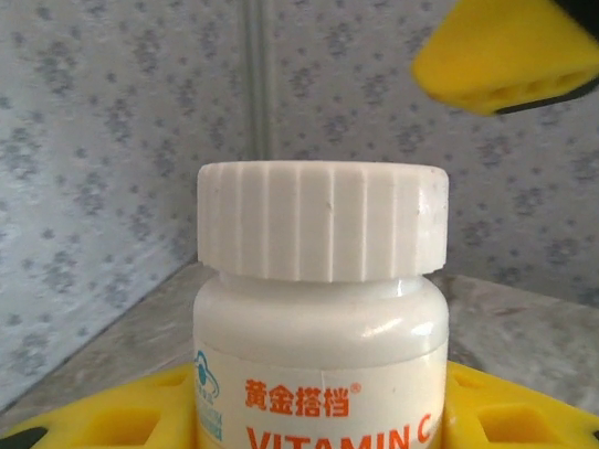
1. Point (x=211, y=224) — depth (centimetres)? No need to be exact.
6
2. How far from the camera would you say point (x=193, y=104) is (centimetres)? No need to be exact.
59
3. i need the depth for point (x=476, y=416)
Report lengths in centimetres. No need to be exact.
7
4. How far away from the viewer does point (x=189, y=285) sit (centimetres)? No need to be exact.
60
